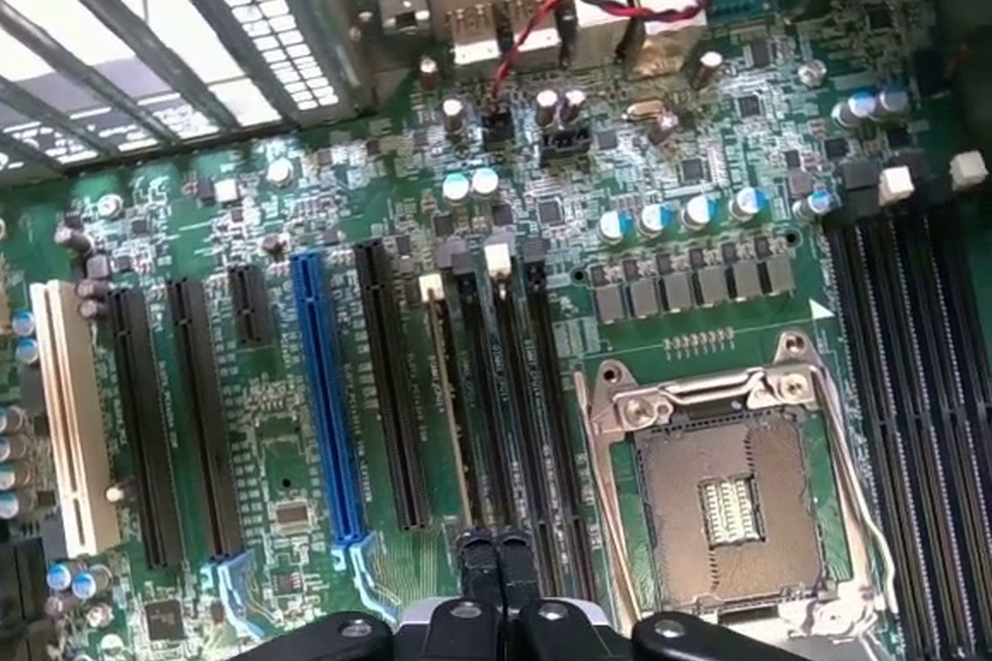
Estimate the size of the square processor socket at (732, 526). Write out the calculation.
True size ≈ 5.6 cm
Endpoints: (715, 424), (746, 608)
Size in the image = √((746 − 715)² + (608 − 424)²) = 187 px
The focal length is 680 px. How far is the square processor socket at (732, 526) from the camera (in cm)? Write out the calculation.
Depth = focal length × true size / size in the image = 680 × 5.6 / 187 = 20.4 cm
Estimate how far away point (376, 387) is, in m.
0.205
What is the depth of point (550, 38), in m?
0.199
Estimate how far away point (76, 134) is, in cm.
20.0
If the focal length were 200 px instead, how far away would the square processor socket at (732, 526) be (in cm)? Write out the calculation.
Depth = focal length × true size / size in the image = 200 × 5.6 / 187 = 6.0 cm
